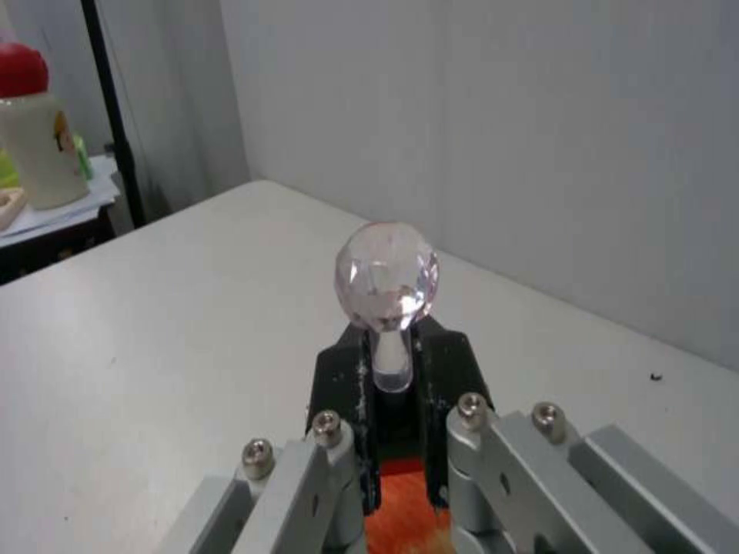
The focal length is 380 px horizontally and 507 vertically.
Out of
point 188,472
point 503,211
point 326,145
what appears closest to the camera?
point 188,472

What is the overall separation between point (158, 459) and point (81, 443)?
0.189 feet

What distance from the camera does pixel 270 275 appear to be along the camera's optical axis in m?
0.350

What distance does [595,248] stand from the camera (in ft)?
0.843

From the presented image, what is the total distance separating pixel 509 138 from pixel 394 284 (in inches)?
8.69

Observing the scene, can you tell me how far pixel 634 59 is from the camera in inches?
8.36

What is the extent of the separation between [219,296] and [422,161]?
8.03 inches

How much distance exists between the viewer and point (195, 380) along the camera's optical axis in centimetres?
25.9

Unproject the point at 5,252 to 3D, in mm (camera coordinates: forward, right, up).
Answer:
(591, -584, 32)

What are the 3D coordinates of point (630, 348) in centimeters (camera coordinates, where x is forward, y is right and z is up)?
(24.0, 16.9, -3.4)

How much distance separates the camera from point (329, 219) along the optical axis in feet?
1.407

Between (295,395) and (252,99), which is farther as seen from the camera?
(252,99)

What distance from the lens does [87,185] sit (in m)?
0.735

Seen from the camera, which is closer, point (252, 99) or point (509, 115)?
point (509, 115)

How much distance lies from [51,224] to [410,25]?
685 millimetres

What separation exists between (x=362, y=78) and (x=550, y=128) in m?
0.183

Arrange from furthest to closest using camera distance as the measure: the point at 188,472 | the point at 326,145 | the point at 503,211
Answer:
the point at 326,145
the point at 503,211
the point at 188,472

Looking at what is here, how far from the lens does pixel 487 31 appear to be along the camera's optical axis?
266 millimetres

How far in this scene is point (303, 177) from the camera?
0.482m

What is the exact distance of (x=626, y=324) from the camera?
0.255 m

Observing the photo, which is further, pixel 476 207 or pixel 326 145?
pixel 326 145

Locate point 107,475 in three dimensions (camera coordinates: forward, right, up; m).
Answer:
(0.212, -0.151, -0.084)

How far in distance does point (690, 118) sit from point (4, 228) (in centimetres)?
88.7
